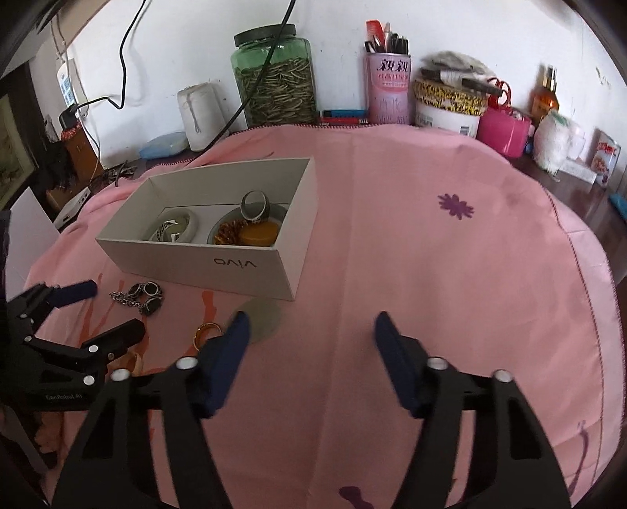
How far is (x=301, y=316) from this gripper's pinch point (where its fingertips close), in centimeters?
1.1

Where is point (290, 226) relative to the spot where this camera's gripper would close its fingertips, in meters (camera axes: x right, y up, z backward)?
(-0.012, 0.053, -0.001)

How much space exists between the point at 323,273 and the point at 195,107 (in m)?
0.340

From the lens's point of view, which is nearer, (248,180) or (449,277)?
(449,277)

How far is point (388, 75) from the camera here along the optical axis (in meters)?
0.231

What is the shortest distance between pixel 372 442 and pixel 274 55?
366mm

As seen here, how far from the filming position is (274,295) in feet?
0.475

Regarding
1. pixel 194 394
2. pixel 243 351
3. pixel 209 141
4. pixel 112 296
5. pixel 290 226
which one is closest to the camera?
pixel 194 394

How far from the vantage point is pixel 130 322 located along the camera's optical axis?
130 millimetres

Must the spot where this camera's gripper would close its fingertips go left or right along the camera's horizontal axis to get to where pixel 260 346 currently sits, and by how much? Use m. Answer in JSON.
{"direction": "left", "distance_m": 0.030}

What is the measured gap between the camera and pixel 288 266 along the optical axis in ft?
0.425

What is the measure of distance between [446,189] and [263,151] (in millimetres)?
221

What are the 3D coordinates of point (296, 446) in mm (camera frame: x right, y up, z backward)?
(-7, -93, -90)

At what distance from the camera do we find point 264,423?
10.0cm

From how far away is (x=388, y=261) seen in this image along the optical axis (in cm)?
15.3

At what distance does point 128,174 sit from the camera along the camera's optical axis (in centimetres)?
38.4

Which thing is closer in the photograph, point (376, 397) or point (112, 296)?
point (376, 397)

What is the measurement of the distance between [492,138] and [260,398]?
39.8 centimetres

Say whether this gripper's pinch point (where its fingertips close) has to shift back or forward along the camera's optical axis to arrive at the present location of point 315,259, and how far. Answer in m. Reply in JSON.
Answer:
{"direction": "forward", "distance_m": 0.034}

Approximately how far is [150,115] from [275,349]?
53.4 centimetres

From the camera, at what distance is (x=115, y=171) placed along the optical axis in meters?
0.381

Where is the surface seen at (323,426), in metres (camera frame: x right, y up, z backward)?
(0.006, -0.082, -0.096)

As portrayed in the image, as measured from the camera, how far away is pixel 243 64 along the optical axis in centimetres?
23.6

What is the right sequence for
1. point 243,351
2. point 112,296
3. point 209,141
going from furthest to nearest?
1. point 209,141
2. point 112,296
3. point 243,351

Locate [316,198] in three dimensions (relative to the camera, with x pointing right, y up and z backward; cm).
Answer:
(0.4, 4.6, -18.6)

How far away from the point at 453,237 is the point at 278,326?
140 mm

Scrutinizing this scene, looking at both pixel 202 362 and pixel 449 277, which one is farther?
pixel 449 277
